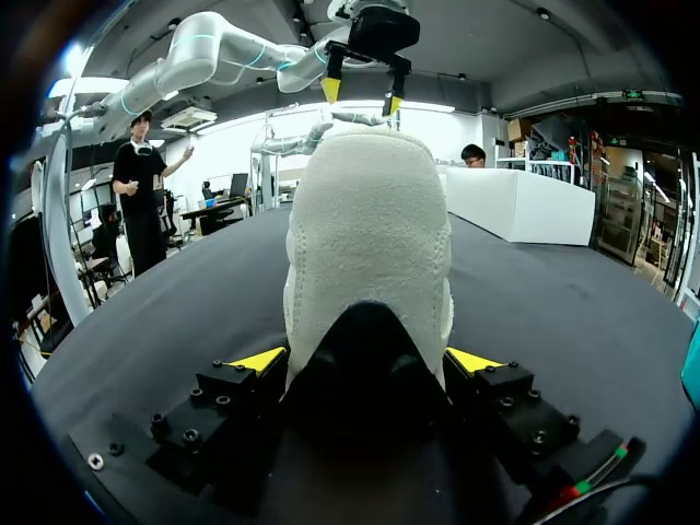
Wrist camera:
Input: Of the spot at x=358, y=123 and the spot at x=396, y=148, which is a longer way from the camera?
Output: Looking at the spot at x=358, y=123 and the spot at x=396, y=148, the one further back is the spot at x=358, y=123.
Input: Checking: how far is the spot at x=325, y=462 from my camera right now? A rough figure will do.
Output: The scene depth at the spot at x=325, y=462 is 73 mm.
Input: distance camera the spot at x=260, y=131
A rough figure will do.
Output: The estimated depth of the spot at x=260, y=131 from the camera is 1573 mm.
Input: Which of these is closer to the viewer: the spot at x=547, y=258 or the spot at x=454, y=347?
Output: Comparing the spot at x=547, y=258 and the spot at x=454, y=347, the smaller distance from the camera belongs to the spot at x=454, y=347.
